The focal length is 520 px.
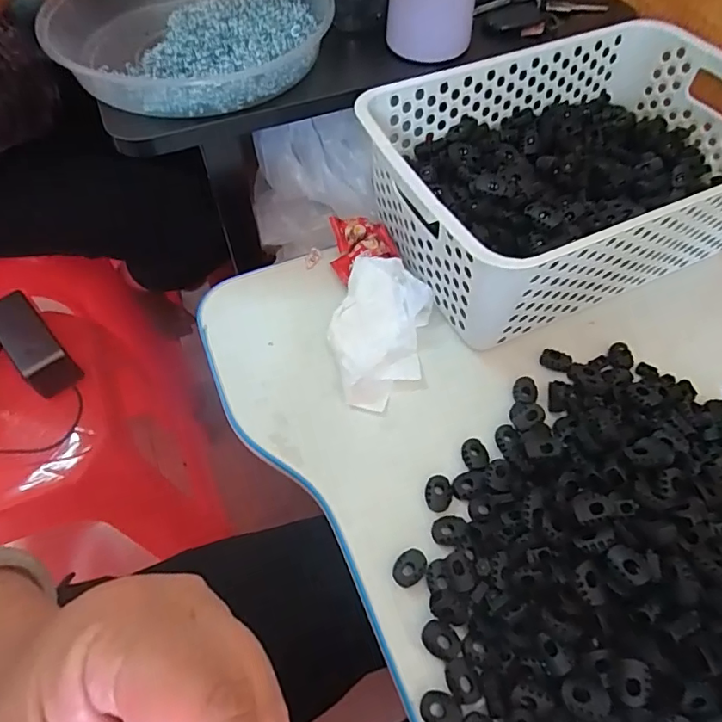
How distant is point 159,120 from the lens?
0.416 meters

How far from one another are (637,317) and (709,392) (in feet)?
0.262

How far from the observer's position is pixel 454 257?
354mm

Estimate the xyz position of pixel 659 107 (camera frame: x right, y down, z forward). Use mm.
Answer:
(292, -247, 510)

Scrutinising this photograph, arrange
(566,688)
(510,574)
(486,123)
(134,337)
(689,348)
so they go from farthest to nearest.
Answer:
(134,337), (486,123), (689,348), (510,574), (566,688)

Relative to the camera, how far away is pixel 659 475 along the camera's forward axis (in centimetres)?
30.4

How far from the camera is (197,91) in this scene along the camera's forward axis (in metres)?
0.393

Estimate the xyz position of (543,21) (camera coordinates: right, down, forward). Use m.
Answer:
(0.174, -0.323, 0.499)

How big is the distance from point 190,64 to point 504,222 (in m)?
0.273

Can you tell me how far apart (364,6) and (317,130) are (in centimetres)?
12.2

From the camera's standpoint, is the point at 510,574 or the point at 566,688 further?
the point at 510,574

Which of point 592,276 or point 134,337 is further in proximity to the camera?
point 134,337

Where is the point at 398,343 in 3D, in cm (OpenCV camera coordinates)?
(2.9, -1.3, 40.9)

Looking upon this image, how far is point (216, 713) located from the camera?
121 mm

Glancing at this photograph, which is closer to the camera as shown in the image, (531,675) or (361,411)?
(531,675)

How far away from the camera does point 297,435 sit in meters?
0.367

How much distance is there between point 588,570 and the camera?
0.266 meters

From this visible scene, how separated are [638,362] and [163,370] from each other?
80.7 centimetres

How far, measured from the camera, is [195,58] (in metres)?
0.409

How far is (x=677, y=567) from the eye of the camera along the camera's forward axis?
0.856ft

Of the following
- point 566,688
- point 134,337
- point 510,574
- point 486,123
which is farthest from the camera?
point 134,337

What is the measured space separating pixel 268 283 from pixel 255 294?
16mm

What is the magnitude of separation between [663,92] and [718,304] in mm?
220
